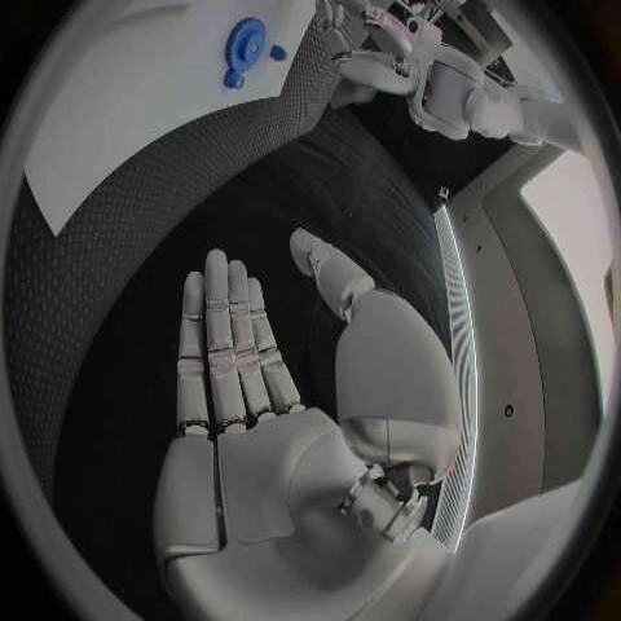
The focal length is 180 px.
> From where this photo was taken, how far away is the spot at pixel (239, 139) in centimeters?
24.8 centimetres
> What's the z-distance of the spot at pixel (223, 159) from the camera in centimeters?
24.6 centimetres
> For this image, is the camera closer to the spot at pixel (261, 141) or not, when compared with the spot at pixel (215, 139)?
No
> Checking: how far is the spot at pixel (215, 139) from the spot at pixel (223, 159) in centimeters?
5.4 centimetres
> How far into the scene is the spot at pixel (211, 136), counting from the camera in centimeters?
18.3 centimetres
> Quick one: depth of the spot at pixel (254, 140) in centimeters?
29.3 centimetres
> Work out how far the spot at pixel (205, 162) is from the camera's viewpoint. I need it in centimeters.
20.8 centimetres
